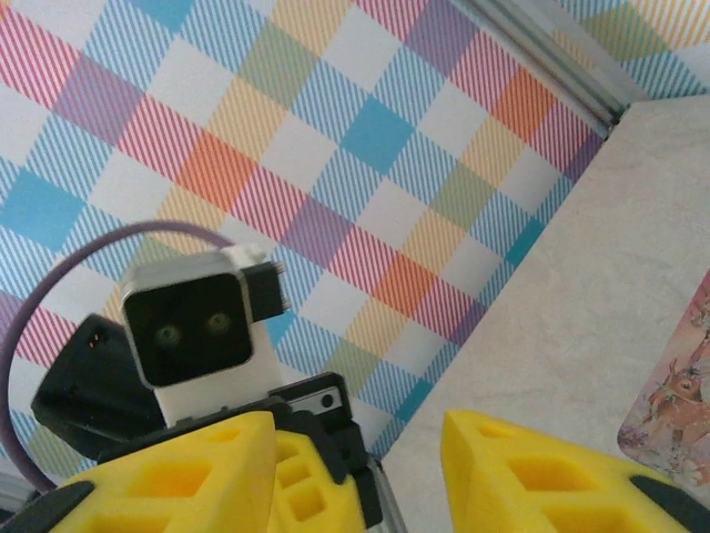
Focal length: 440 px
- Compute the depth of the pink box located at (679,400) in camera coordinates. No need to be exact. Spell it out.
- three hundred twenty-one millimetres
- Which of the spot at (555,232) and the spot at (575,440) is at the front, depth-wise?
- the spot at (575,440)
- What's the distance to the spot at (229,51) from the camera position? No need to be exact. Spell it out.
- five hundred ninety-five millimetres
